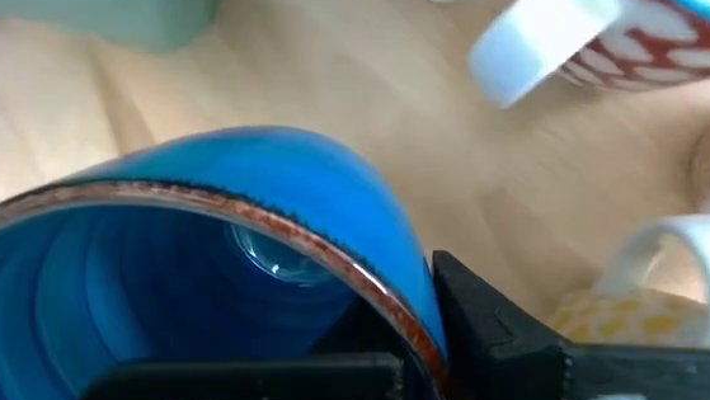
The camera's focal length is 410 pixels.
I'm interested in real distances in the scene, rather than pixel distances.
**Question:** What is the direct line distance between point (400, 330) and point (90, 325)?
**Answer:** It's about 3.1 inches.

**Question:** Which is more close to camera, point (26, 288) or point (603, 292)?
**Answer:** Point (26, 288) is closer.

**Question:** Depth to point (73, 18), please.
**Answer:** Point (73, 18) sits about 6.0 inches away.

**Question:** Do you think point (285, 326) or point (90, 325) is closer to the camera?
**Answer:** Point (90, 325), it seems.

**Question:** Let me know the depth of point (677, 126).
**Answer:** I'd say 6.6 inches.

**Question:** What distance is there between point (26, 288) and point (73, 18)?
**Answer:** That's roughly 4.4 inches.

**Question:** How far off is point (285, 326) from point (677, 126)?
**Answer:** My estimate is 7.1 inches.

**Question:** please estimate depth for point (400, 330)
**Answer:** It's roughly 2.5 inches from the lens.

